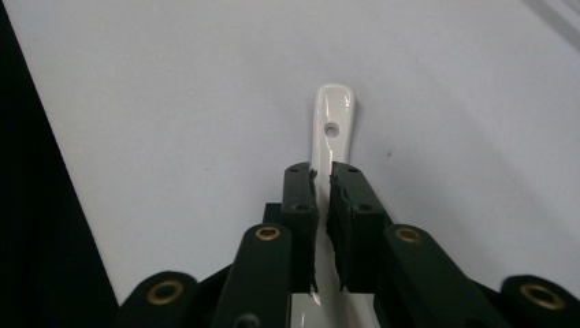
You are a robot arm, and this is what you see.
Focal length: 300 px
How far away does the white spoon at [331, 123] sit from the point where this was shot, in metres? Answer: 0.127 m.
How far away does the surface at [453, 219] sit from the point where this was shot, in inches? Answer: The camera is 4.5 in from the surface at [453, 219].
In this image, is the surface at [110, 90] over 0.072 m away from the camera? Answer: yes
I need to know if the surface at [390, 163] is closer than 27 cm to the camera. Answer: yes
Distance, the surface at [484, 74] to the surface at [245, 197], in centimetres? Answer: 11.9 cm or so.
